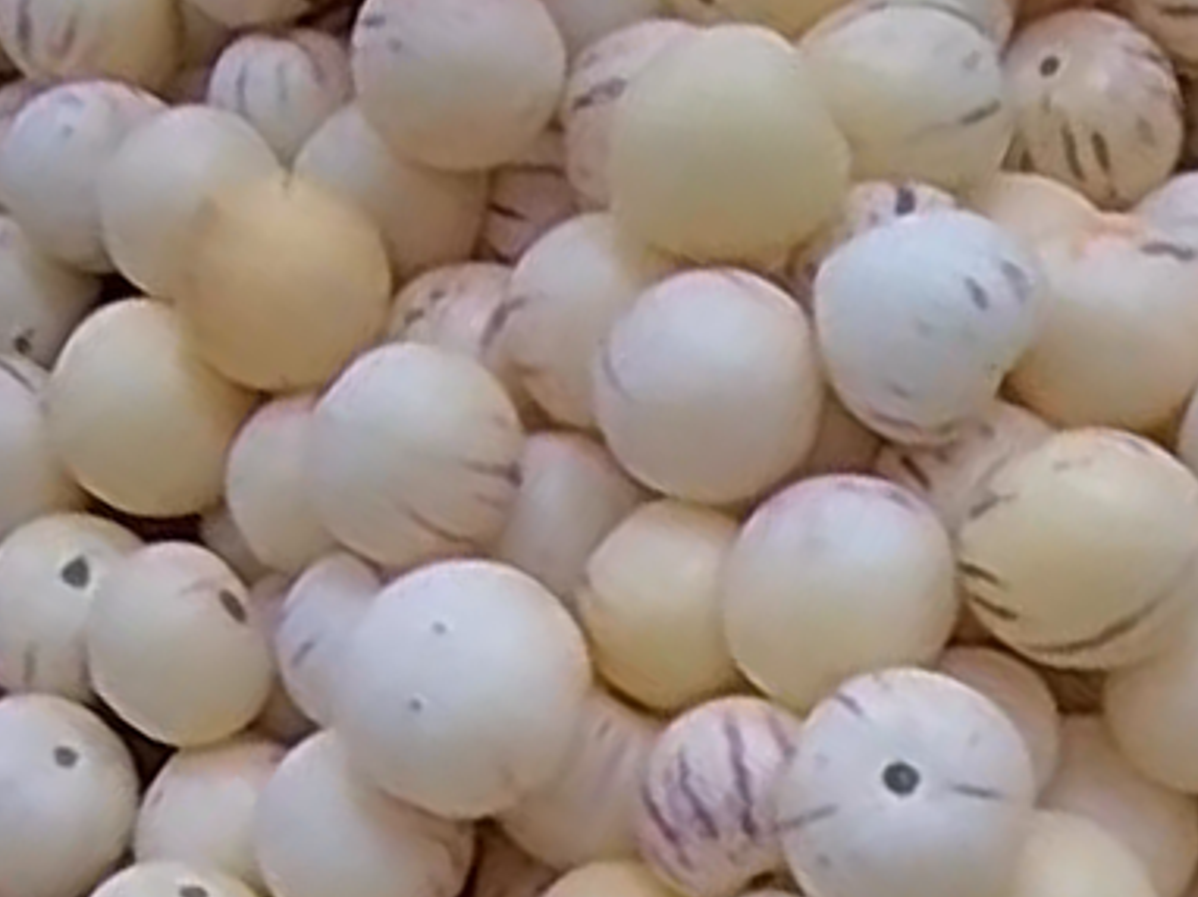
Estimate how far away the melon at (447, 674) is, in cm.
49.3
